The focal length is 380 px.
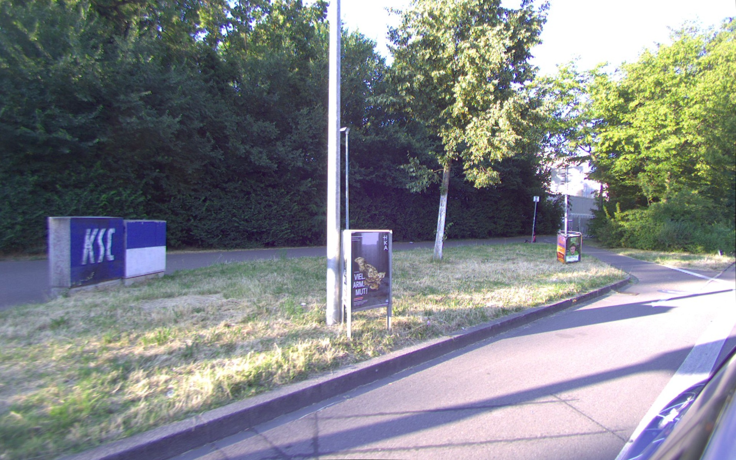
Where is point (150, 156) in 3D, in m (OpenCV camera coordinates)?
(-7.61, -2.37, 13.60)

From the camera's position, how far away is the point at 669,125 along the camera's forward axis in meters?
20.0

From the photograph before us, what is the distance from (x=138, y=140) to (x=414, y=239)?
15.7m

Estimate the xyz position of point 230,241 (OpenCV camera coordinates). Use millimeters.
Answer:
(-5696, 649, 16423)

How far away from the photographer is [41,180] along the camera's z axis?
12.0m

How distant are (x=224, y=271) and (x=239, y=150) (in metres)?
7.68

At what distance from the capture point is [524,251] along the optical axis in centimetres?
1617

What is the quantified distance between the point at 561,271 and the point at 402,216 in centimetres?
1278

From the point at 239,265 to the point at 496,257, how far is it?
29.3ft

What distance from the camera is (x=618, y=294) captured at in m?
8.26

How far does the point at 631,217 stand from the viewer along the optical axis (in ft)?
76.2

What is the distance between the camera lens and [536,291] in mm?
7333

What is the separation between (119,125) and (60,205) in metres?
3.05

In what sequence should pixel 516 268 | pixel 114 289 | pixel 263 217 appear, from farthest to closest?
1. pixel 263 217
2. pixel 516 268
3. pixel 114 289

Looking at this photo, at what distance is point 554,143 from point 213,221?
2013 cm

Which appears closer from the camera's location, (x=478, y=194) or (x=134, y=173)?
(x=134, y=173)

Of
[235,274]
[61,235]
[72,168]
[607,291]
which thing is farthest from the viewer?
[72,168]

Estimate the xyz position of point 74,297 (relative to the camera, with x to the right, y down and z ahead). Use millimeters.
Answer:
(-4614, 1100, 6081)

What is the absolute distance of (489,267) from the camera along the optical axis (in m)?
10.6

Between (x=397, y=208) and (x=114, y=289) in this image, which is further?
(x=397, y=208)

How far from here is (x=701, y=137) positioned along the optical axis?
63.4 feet

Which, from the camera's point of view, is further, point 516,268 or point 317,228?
point 317,228

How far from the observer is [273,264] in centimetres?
987
